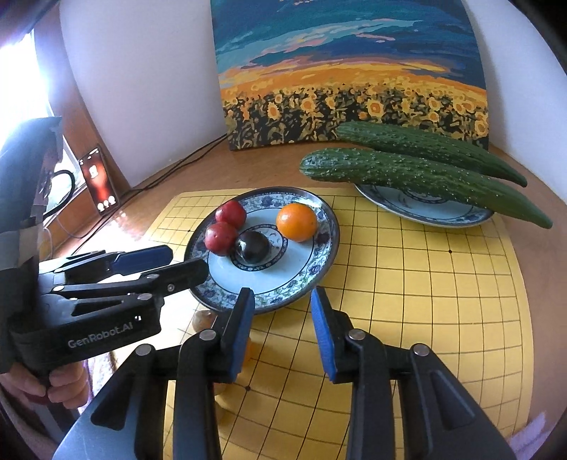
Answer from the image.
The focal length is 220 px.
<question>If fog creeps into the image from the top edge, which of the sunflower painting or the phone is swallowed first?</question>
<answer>The sunflower painting</answer>
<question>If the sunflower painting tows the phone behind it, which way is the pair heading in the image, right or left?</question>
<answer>Right</answer>
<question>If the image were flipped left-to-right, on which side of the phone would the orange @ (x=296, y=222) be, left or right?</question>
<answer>Left</answer>
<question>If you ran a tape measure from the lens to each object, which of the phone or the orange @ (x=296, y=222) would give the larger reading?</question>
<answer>The phone</answer>
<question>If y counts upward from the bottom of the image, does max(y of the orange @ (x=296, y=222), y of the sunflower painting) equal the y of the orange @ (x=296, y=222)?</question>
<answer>No</answer>
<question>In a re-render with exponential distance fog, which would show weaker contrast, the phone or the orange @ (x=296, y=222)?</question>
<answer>The phone</answer>
